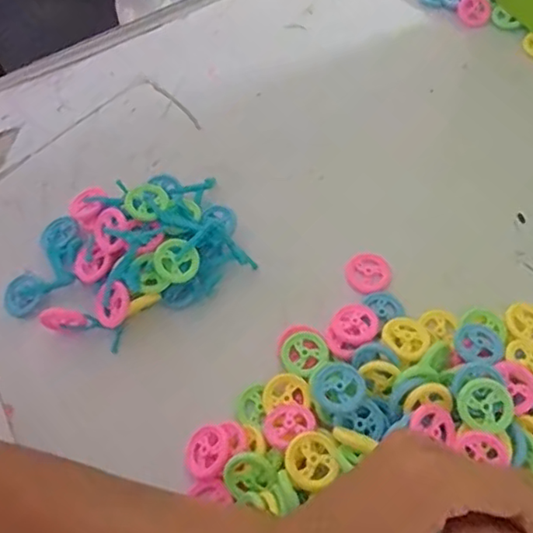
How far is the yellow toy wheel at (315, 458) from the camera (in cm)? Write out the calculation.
Edge pixels: (312, 431), (312, 493)
Actual span ≈ 3.4 cm
Span in the image = 493 − 431 = 62 px
Focal length ≈ 590 px
Distance = focal length × actual span / span in the image = 590 × 3.4 / 62 = 32.4 cm
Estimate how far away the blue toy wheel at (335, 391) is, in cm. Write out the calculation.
Edge pixels: (310, 388), (366, 388)
Actual span ≈ 3.3 cm
Span in the image = 366 − 310 = 56 px
Distance = focal length × actual span / span in the image = 590 × 3.3 / 56 = 34.8 cm
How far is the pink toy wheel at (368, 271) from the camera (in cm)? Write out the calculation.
Edge pixels: (344, 274), (392, 274)
Actual span ≈ 3.3 cm
Span in the image = 392 − 344 = 48 px
Distance = focal length × actual span / span in the image = 590 × 3.3 / 48 = 40.6 cm
